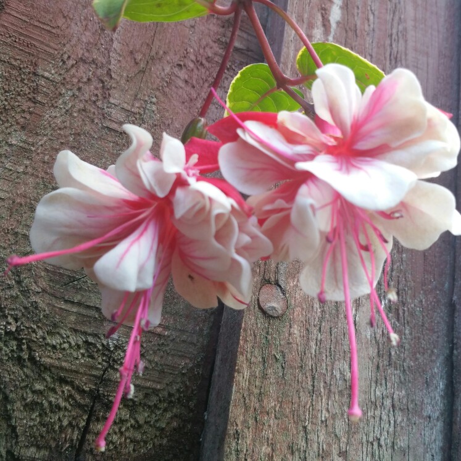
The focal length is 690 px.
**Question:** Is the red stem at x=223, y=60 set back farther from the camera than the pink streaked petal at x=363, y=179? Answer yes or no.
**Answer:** yes

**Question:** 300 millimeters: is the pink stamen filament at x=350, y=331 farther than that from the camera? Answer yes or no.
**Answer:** no

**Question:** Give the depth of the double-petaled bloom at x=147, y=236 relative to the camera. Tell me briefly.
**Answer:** 184 millimeters.

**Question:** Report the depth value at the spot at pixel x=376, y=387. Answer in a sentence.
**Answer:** It's about 261 millimeters away.

